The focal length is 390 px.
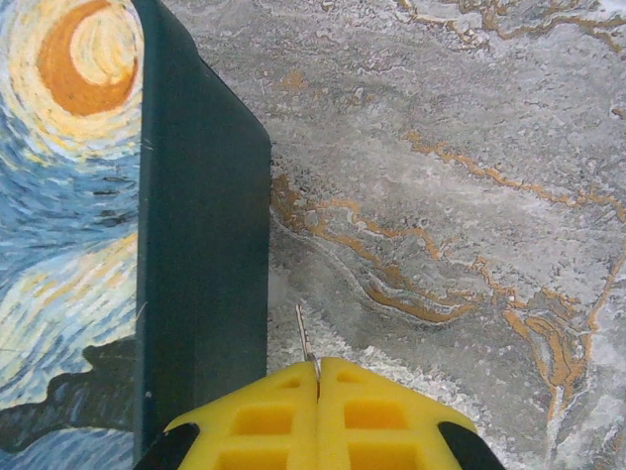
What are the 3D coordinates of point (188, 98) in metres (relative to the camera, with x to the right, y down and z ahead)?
(-0.023, -0.025, 0.071)

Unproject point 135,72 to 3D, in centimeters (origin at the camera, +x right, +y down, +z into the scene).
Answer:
(-2.9, -2.6, 6.2)

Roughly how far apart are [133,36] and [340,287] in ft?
0.307

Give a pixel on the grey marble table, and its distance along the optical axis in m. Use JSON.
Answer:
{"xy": [440, 244], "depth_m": 0.127}

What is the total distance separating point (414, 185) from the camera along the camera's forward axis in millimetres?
129

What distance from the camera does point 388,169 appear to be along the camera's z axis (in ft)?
0.428

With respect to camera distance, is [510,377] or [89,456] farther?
[510,377]

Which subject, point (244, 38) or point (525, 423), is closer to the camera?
point (525, 423)

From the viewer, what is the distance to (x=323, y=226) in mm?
133

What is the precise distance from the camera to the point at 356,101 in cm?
13.3

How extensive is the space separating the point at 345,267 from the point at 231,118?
0.207 ft

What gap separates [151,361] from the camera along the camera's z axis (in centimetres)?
6.3

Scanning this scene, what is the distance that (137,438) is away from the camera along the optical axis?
0.199ft

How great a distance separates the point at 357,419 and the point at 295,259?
0.225 feet

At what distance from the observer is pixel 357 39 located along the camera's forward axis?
13.4 centimetres

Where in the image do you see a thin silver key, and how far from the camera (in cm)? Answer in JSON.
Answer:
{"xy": [304, 338], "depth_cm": 13.2}

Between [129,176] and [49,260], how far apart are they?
20 millimetres

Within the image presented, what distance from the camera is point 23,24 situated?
68 mm

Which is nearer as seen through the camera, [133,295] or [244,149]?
[133,295]
